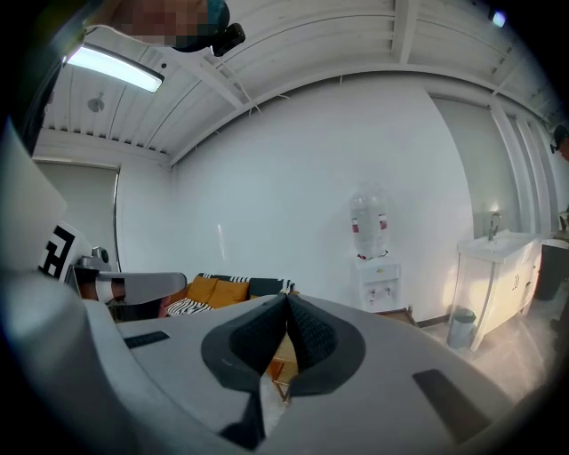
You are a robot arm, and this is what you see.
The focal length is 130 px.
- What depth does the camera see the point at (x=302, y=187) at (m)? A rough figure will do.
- That's 1.23 m.
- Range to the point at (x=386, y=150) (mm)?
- About 937 mm from the camera.
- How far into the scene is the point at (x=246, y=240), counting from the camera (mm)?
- It's roughly 1492 mm from the lens.
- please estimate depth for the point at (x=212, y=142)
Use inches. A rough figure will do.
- I'd say 67 in.
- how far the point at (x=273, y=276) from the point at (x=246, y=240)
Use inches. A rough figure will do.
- Best guess: 20 in.
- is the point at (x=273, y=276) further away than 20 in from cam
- Yes.
